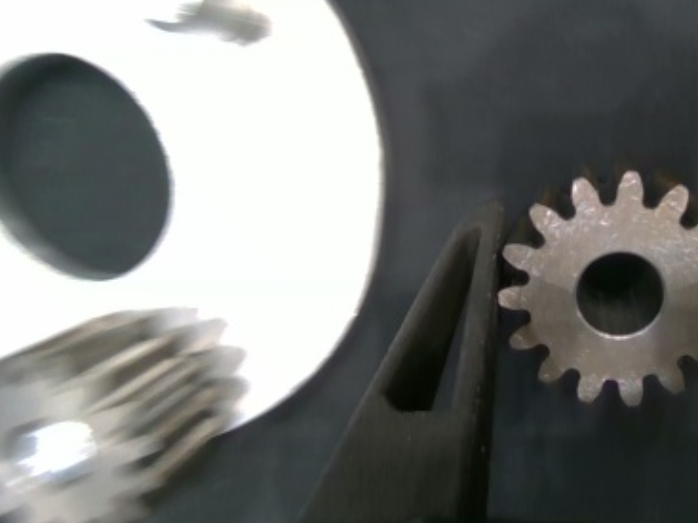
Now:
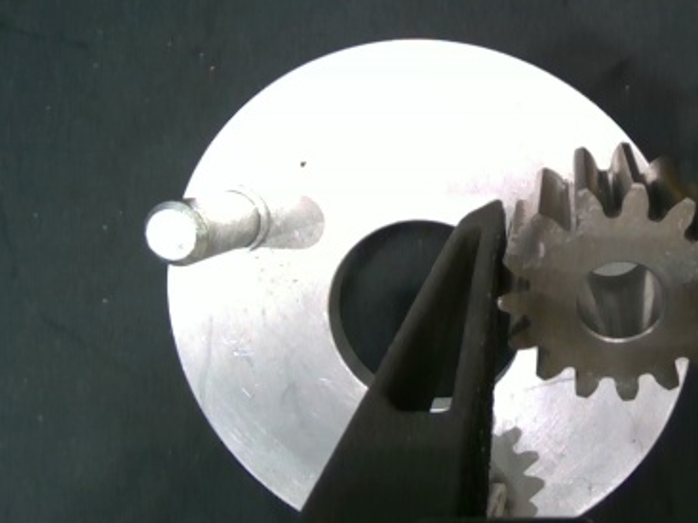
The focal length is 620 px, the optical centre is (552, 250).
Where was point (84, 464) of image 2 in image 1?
out of view
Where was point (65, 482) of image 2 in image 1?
out of view
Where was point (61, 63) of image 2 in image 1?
out of view
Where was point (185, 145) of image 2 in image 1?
out of view
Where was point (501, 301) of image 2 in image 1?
on the gripper
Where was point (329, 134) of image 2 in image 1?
out of view
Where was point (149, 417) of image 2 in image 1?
out of view
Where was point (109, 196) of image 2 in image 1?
out of view
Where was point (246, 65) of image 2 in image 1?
out of view
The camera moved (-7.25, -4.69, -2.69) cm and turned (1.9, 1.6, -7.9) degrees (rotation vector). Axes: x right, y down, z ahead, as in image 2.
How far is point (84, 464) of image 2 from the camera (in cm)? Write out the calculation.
In image 1: out of view, so can't triangulate
Depth ≈ 18.4 cm
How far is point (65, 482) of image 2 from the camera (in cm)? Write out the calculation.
In image 1: out of view, so can't triangulate
Depth ≈ 18.5 cm
